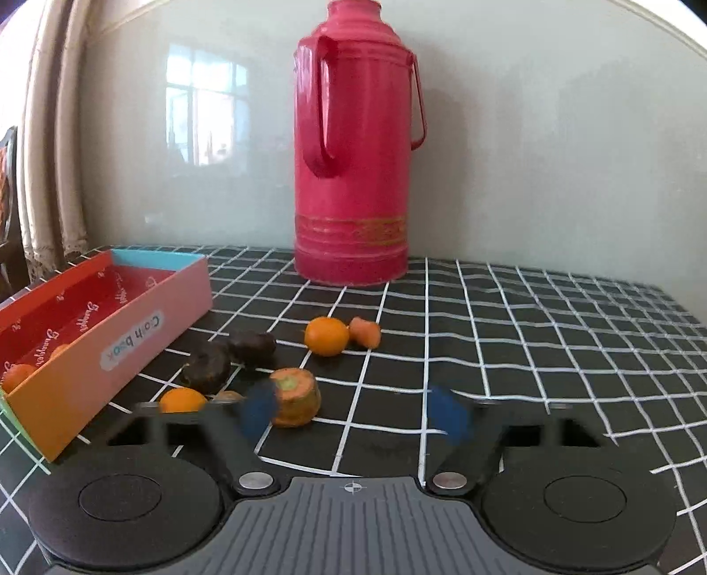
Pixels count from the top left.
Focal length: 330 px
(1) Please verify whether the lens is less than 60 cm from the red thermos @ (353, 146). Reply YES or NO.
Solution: YES
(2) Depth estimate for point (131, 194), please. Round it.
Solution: It's about 55 cm away.
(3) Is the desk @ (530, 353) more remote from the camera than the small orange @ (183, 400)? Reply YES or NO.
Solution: YES
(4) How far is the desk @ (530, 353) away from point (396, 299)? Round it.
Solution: I get 15 cm.
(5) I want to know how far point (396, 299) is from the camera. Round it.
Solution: About 35 cm from the camera.
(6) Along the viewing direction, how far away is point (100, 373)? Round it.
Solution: Maybe 18 cm.
